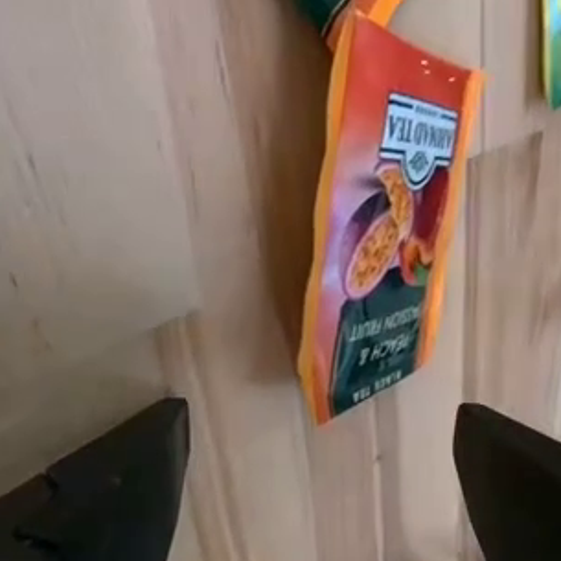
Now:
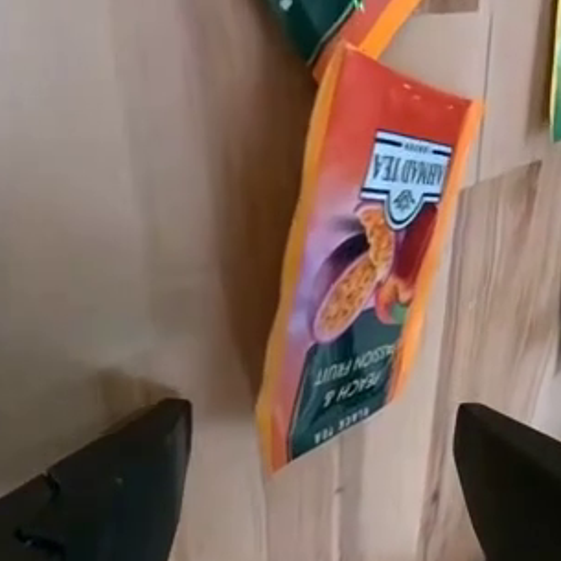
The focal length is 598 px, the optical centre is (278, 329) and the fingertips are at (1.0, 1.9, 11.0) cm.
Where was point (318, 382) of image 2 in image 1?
[352, 338]
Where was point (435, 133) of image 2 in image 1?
[441, 98]
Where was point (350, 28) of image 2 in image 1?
out of view
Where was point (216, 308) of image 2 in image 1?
[253, 267]
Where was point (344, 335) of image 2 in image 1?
[374, 293]
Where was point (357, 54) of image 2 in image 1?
[367, 21]
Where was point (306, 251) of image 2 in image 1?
[333, 209]
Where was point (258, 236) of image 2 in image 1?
[288, 200]
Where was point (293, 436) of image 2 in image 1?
[333, 392]
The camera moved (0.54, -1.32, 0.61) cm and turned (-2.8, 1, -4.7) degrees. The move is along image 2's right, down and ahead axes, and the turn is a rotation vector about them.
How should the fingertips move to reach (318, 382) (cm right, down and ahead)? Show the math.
In image 1: (352, 338)
Lens distortion: small
Without the rotation = (352, 338) rotated by (2.8, -1, 4.7) degrees = (342, 314)
Disparity in y = 314 - 382 = -68 px
Pixels from centre = 314 - 329 = -15 px
Depth = (focal length * move down - pixels from centre * move ahead) / disparity = (598 * (-1.32) - (-15) * 0.61) / (-68) = (-789.36 - (-9.15)) / (-68) = -780.21 / (-68) = 11.5 cm
Right of the camera = (x - centre x) * depth / focal length = (318 - 278) * 11.5 / 598 = 0.8 cm
Down from the camera = (y - centre y) * depth / focal length = (382 - 329) * 11.5 / 598 = 1.0 cm
Offset = (right, down, depth) - fingertips = (0.8, 1.0, 11.5) - (1.0, 1.9, 11.0) = (-0.2, -0.9, 0.5) cm
Would closing now pinch that exact spot? maybe
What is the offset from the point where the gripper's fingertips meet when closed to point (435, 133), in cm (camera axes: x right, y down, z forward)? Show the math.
In image 1: (441, 98)
Lens distortion: small
Without the rotation = (441, 98) rotated by (2.8, -1, 4.7) degrees = (453, 79)
Disparity in y = 79 - 133 = -54 px
Pixels from centre = 79 - 329 = -250 px
Depth = (focal length * move down - pixels from centre * move ahead) / disparity = (598 * (-1.32) - (-250) * 0.61) / (-54) = (-789.36 - (-152.5)) / (-54) = -636.86 / (-54) = 11.8 cm
Right of the camera = (x - centre x) * depth / focal length = (435 - 278) * 11.8 / 598 = 3.1 cm
Down from the camera = (y - centre y) * depth / focal length = (133 - 329) * 11.8 / 598 = -3.9 cm
Offset = (right, down, depth) - fingertips = (3.1, -3.9, 11.8) - (1.0, 1.9, 11.0) = (2.1, -5.8, 0.8) cm
Would closing now pinch that exact spot? no
